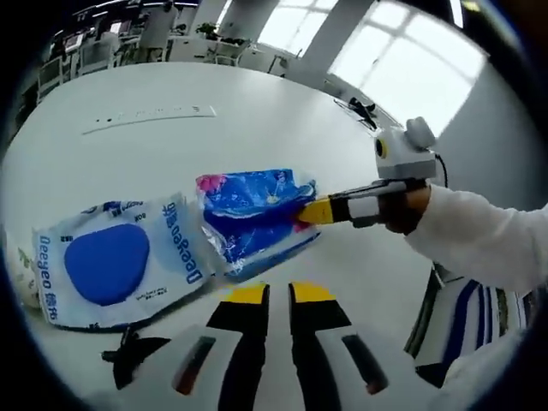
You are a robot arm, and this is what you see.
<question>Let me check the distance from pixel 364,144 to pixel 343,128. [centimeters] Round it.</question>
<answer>11 centimeters</answer>
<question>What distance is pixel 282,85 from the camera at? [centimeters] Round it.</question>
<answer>76 centimeters</answer>
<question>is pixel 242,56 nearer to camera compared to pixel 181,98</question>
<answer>nope</answer>
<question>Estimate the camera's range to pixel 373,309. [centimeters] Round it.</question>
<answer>20 centimeters</answer>
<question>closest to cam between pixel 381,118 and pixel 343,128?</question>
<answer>pixel 343,128</answer>
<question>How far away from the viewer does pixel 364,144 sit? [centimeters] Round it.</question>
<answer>66 centimeters</answer>
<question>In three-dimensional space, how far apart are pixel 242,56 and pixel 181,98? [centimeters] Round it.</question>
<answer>293 centimeters</answer>
